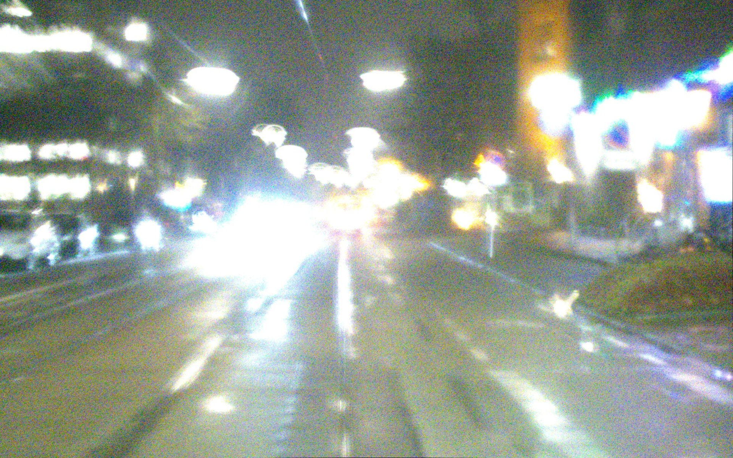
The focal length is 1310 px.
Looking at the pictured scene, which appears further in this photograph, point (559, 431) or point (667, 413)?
point (667, 413)

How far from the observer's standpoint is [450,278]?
40.4 m

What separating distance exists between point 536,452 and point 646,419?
203 cm

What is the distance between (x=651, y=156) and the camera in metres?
22.4

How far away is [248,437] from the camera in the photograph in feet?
30.0

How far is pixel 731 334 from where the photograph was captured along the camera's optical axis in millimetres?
18395

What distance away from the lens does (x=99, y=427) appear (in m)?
9.59

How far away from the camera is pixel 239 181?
2861 inches

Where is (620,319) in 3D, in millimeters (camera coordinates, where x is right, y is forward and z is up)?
(3847, 19590, -1410)

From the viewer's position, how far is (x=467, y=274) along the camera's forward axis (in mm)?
40292

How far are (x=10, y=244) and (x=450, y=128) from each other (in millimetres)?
13615

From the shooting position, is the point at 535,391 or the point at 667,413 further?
the point at 535,391

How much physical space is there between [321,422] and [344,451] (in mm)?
959

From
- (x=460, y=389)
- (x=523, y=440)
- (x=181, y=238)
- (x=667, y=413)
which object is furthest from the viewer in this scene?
(x=181, y=238)

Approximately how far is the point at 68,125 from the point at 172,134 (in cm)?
2655

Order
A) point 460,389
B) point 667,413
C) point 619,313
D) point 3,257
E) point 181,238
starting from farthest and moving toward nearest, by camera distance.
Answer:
1. point 181,238
2. point 3,257
3. point 619,313
4. point 460,389
5. point 667,413

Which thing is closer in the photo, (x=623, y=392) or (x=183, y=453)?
(x=183, y=453)

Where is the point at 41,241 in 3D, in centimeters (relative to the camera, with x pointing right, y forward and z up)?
(-873, 3537, -47)

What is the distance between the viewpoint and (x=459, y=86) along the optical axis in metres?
40.1

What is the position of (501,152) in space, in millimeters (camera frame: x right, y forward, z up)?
(4224, 40243, 2193)

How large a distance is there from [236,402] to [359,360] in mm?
3211

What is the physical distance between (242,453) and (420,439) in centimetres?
134

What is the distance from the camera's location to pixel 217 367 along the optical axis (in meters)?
13.5
